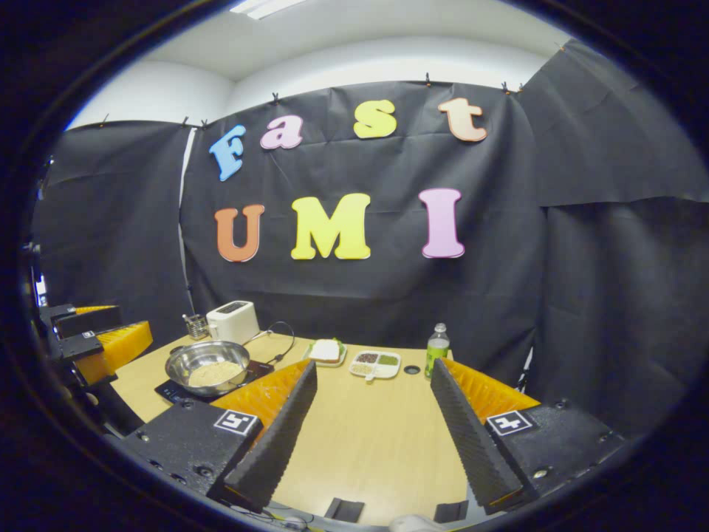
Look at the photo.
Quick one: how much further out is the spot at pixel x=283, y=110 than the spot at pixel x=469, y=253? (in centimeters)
14.5
